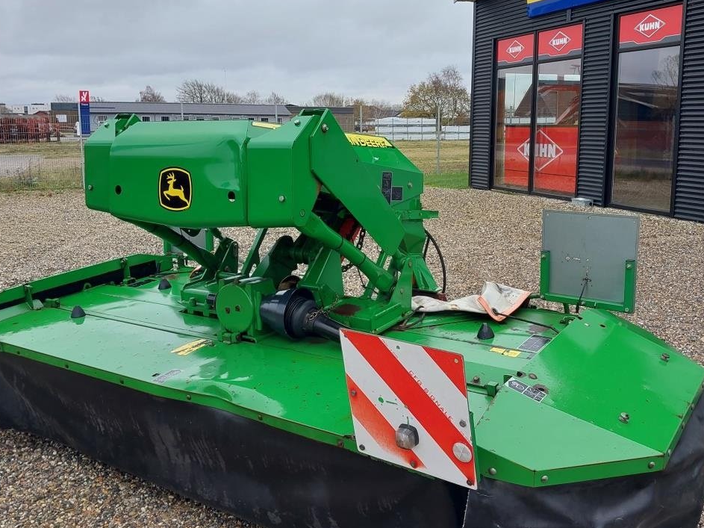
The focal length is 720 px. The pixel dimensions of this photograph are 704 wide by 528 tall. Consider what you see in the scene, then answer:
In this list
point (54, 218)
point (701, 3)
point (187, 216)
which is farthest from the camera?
point (54, 218)

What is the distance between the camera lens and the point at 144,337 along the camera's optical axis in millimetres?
3520

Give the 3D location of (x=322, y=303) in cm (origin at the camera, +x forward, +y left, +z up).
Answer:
(356, 15, -19)

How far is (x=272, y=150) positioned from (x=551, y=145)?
1020 centimetres

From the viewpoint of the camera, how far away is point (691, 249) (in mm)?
8178

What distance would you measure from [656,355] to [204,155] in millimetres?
2102

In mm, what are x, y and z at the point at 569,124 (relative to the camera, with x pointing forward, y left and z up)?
(11688, -3600, 2314)

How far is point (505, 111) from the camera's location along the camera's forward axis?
13223 millimetres

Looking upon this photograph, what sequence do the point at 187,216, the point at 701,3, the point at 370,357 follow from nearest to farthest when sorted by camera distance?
1. the point at 370,357
2. the point at 187,216
3. the point at 701,3

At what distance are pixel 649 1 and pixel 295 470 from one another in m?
9.64

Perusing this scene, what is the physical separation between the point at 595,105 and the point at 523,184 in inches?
94.0

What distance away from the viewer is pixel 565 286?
148 inches

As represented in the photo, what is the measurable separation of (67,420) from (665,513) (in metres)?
2.65

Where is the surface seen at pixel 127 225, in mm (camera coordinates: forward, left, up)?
(11670, 3601, 628)

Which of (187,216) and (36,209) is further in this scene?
(36,209)

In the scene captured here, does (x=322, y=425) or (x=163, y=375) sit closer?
(x=322, y=425)

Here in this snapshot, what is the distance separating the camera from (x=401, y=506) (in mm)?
2522

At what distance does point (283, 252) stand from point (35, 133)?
17564 mm

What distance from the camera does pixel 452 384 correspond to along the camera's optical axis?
212 cm

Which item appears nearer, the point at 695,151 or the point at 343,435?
the point at 343,435

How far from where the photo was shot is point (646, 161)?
10.4 m

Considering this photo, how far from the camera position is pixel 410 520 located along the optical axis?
2516mm

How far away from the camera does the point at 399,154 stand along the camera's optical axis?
415 centimetres
